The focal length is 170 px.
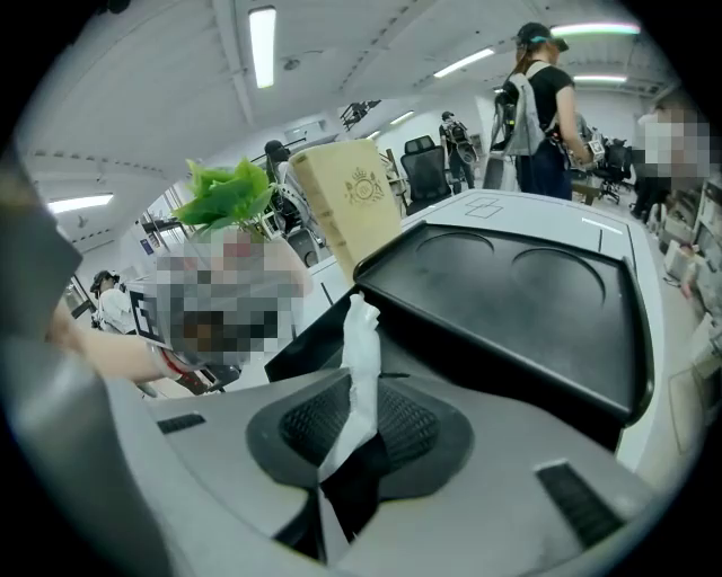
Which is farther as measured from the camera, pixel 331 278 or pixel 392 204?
pixel 331 278

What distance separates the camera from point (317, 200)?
21.5cm

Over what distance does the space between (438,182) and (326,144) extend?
6.686 ft

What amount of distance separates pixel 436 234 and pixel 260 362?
33.4cm

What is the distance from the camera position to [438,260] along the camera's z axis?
0.163m

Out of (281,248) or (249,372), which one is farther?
(281,248)

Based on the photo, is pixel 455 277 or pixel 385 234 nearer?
pixel 455 277

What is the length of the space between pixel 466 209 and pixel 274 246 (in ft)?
1.665

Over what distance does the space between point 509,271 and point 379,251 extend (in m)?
0.134

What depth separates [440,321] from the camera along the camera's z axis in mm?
110

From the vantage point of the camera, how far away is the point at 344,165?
0.729ft

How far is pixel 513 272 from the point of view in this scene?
113mm

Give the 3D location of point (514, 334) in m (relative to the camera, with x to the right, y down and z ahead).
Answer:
(0.094, 0.031, 0.080)

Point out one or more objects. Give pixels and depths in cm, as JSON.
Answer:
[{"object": "beige carton", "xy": [353, 209], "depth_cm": 24.9}]

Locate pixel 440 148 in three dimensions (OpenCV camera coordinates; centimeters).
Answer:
(91.0, -153.1, 150.7)

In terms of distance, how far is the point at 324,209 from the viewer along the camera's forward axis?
222 mm

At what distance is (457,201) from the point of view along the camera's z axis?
0.495 metres

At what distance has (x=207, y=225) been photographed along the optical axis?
200 millimetres
